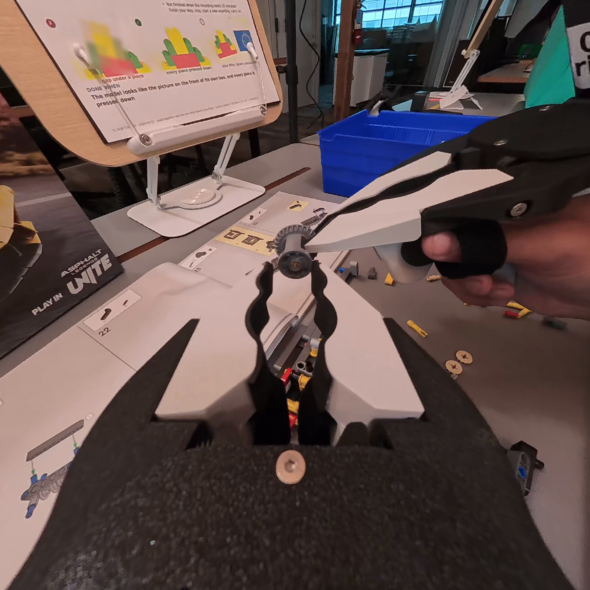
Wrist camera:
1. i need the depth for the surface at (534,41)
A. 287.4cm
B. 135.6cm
A.
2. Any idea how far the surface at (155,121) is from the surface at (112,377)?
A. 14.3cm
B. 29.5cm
B.
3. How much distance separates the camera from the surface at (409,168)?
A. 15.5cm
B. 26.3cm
A.
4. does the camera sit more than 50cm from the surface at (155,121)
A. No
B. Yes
A.
